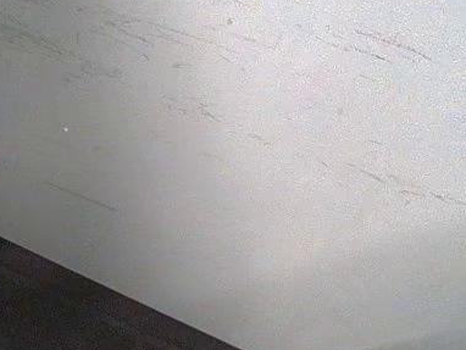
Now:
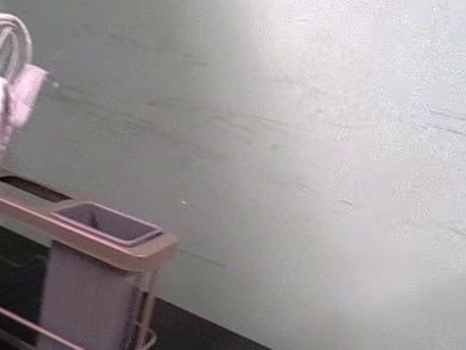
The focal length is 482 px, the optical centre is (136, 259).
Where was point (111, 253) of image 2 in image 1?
out of view
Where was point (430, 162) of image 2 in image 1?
[348, 93]
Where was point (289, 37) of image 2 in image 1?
out of view
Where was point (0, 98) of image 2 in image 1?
out of view
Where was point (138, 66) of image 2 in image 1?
out of view
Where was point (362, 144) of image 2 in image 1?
[277, 67]
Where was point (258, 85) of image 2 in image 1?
out of view
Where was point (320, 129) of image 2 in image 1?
[229, 45]
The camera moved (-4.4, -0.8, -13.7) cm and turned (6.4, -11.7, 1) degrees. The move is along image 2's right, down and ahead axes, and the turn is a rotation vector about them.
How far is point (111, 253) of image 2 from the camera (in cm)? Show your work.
Match in image 1: out of view, so can't triangulate
Depth by eye: about 29.2 cm
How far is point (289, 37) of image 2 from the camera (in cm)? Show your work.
Match in image 1: out of view, so can't triangulate
Depth by eye: about 72.5 cm
